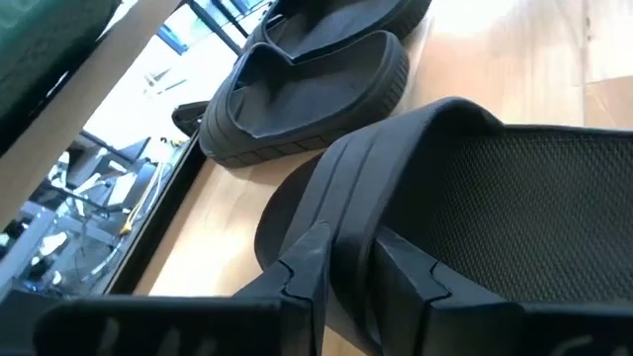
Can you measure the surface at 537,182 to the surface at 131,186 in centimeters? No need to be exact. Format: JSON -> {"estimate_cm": 326}
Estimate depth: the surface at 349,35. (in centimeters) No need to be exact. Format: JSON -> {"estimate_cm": 25}
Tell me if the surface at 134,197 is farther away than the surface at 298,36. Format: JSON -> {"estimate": true}
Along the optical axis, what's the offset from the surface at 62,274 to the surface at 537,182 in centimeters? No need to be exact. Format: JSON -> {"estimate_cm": -226}
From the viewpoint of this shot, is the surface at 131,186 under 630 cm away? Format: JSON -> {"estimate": true}
